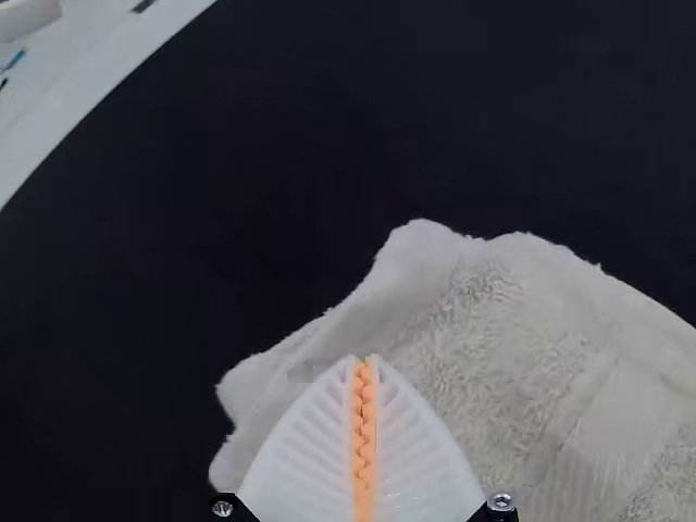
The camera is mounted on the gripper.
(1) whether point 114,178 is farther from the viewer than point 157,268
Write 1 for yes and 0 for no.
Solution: 1
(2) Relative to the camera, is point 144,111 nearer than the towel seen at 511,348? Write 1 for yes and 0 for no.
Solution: 0
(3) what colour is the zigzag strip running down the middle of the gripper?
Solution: it's a light orange.
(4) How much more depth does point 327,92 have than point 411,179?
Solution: About 69 millimeters.
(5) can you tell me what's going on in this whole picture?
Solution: a gripper with pale ribbed fingers and an orange strip down the middle is over a fluffy white towel. the towel lies on a plain dark surface. in the top left corner there's a white surface with a few small things on it, mostly cut off.
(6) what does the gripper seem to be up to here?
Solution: handling or folding a towel
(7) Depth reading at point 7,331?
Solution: About 325 millimeters.
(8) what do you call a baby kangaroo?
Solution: a joey
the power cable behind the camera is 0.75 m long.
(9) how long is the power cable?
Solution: the power cable is 0.75 m long.
